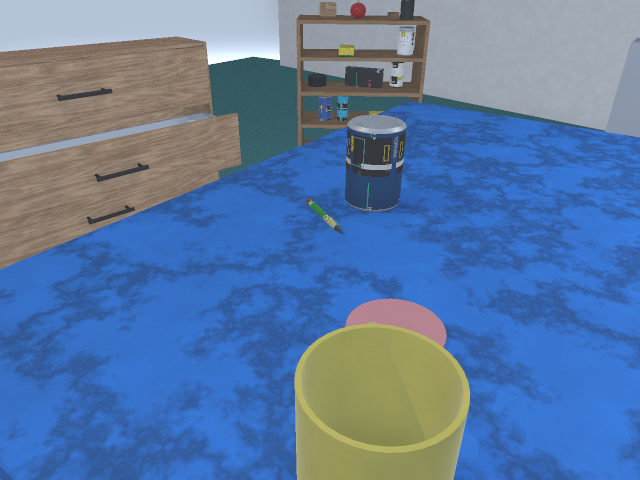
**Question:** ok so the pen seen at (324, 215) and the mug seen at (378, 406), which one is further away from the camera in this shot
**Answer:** pen

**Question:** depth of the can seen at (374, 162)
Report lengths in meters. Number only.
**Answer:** 0.606

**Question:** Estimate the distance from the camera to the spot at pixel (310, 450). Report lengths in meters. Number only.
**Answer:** 0.224

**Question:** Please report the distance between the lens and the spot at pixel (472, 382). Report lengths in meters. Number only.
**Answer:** 0.379

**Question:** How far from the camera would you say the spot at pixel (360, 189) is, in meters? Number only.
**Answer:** 0.629

